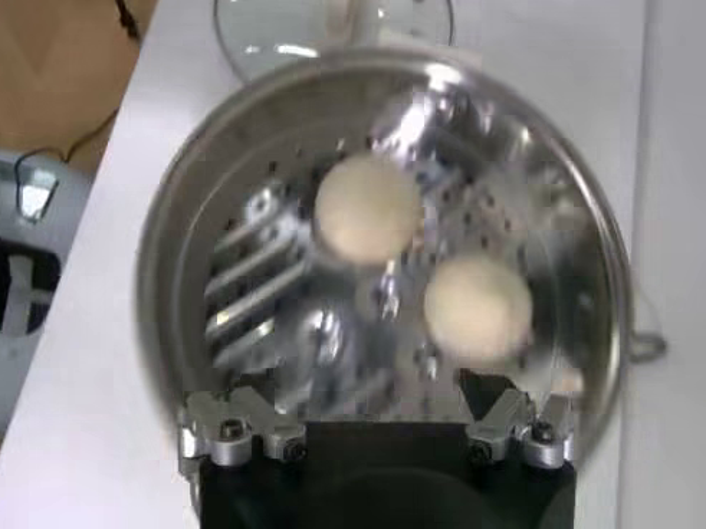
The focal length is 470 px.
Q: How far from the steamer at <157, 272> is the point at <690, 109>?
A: 0.653 meters
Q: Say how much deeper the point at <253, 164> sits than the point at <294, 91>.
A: 0.049 meters
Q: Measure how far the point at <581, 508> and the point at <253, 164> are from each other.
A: 0.456 meters
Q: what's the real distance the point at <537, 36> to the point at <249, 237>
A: 0.480 meters
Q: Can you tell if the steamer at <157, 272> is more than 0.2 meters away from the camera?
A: Yes
